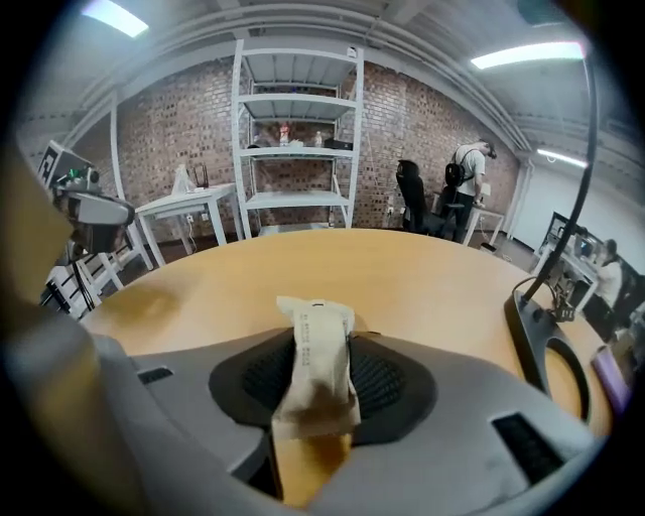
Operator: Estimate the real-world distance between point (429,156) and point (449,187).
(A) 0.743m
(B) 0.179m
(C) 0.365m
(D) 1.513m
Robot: (A)
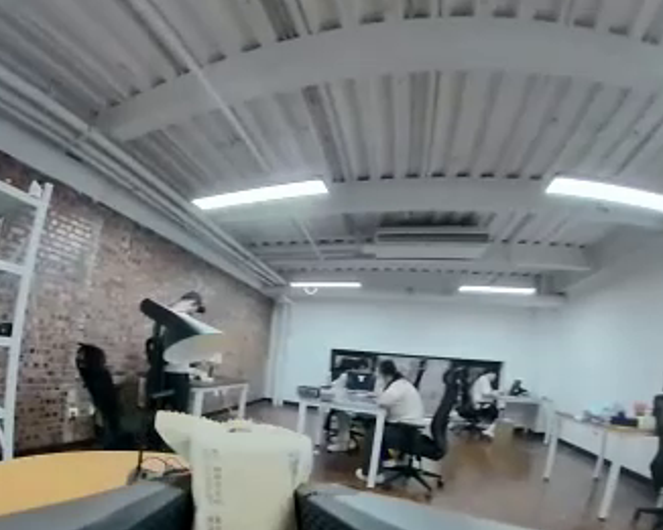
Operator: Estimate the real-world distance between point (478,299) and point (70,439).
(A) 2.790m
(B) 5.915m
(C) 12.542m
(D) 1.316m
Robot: (B)
